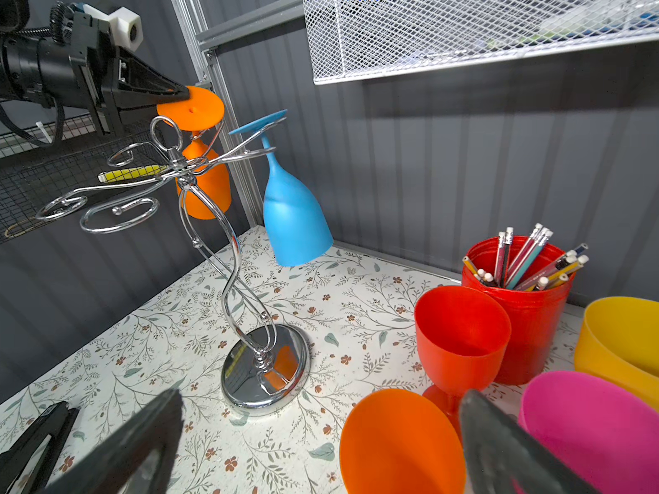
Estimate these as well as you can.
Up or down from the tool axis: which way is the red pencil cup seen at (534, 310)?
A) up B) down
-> B) down
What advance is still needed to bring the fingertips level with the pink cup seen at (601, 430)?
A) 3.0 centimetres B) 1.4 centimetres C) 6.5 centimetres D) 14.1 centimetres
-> C) 6.5 centimetres
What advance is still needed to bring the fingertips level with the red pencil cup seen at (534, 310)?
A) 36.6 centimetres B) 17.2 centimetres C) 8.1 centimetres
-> B) 17.2 centimetres
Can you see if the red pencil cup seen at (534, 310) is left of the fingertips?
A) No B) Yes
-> A) No
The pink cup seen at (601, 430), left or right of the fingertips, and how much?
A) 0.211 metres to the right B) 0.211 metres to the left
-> A) 0.211 metres to the right
